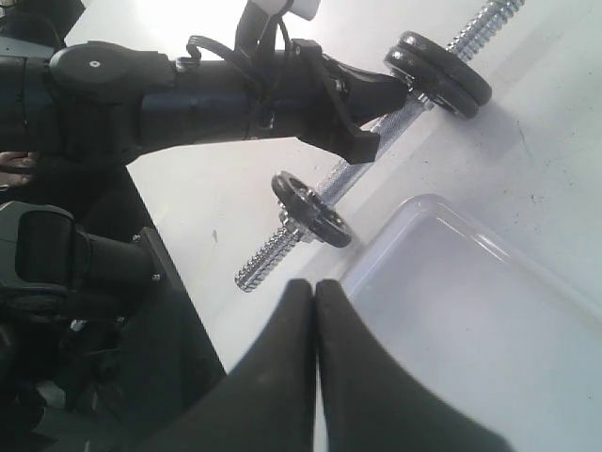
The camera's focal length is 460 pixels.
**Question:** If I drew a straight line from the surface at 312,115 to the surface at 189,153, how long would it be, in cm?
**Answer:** Roughly 32.0 cm in a straight line.

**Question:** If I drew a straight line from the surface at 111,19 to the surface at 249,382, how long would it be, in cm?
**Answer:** Roughly 86.5 cm in a straight line.

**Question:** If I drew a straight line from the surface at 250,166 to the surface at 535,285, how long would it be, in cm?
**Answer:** Roughly 31.9 cm in a straight line.

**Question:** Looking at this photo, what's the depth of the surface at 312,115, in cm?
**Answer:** It's about 33.0 cm away.

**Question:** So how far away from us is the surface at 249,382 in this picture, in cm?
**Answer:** It's about 7.7 cm away.

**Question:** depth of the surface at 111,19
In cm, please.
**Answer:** It's 80.4 cm away.

